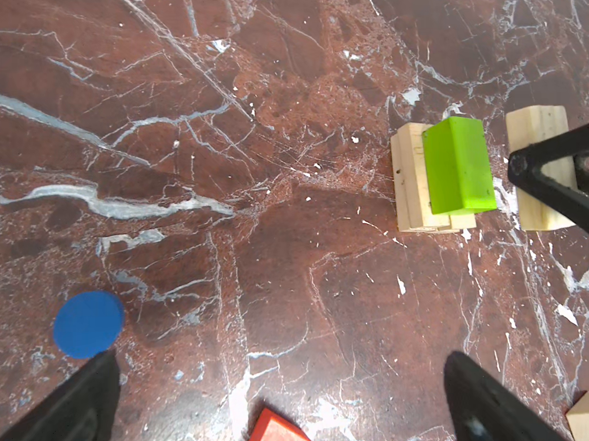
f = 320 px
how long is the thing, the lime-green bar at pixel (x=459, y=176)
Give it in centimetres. ~6.2 centimetres
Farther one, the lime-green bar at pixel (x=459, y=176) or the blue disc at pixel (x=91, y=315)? The lime-green bar
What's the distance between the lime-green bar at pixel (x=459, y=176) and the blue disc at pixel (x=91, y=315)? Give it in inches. ~9.1 inches
